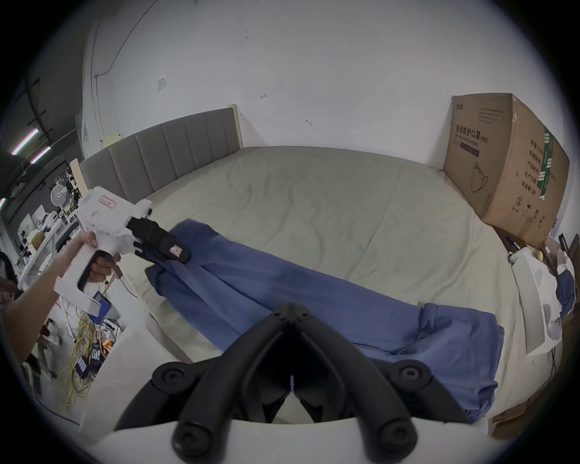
Query: quick q: the point at <206, 122> under 180 centimetres from the cam?
Result: Yes
Query: Is the point at <146, 284> or is the point at <430, 219> the farther one from the camera?
Result: The point at <430, 219>
Query: Is the point at <271, 128> further away from the camera than the point at <403, 156>?
Result: Yes
Query: What depth does the camera see the point at <294, 128> at? A rough figure will do.
Result: 107 centimetres
Query: Find the distance between the point at <291, 199> and the camera. A rough figure will do.
Result: 49 centimetres
Query: The point at <271, 128> to the point at <403, 156>, how far? A rough figure will do.
Result: 95 centimetres
